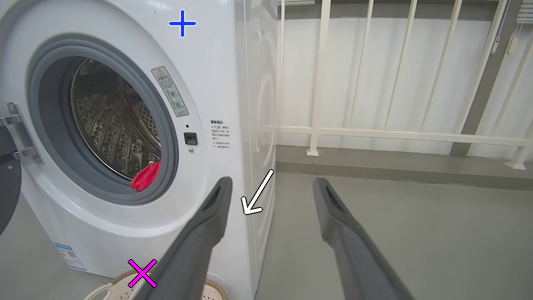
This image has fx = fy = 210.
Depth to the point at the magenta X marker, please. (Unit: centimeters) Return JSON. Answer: {"estimate_cm": 44.8}
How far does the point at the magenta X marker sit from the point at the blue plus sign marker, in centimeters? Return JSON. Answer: {"estimate_cm": 50.7}
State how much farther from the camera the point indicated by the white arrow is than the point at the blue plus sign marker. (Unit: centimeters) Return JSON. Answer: {"estimate_cm": 10.5}
